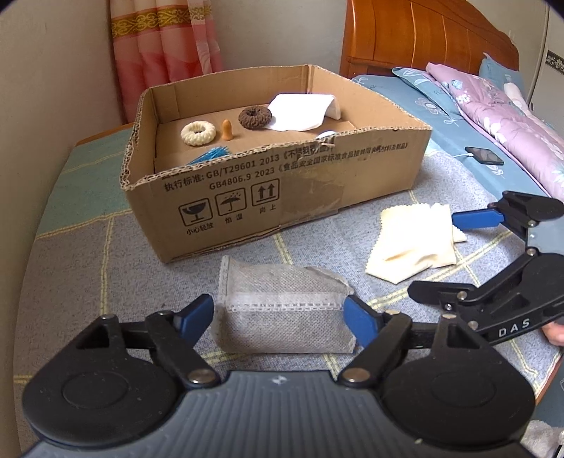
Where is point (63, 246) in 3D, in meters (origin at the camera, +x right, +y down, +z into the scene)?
(-0.216, 0.010, 0.197)

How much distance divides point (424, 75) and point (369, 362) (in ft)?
4.200

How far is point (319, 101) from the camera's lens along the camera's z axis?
11.39 inches

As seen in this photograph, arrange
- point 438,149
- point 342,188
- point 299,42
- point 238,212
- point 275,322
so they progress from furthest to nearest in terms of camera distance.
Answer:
point 299,42 > point 438,149 > point 342,188 > point 238,212 > point 275,322

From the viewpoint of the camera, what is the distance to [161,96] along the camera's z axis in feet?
0.979

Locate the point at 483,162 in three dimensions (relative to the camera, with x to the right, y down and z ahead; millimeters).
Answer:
(581, -212, 561)

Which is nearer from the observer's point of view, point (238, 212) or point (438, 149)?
point (238, 212)

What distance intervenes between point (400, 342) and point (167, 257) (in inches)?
6.47

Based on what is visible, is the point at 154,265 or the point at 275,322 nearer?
the point at 275,322

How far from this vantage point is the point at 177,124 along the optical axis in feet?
1.064

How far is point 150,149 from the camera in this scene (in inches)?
9.48

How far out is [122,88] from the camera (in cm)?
58.0

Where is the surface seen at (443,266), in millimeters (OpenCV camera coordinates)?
(142, 26, 196)

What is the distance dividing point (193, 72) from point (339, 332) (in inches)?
32.17

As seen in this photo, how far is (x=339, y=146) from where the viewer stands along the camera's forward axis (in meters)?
0.173

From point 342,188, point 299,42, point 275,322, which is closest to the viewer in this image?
point 275,322

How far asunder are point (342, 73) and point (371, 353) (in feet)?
4.314

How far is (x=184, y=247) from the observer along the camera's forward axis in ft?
0.603

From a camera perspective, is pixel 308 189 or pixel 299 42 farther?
pixel 299 42

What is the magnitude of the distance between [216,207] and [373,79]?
1.131 meters

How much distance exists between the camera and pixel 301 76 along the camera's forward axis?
0.360m

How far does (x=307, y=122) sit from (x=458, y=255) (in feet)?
0.706

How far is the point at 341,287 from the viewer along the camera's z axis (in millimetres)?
148
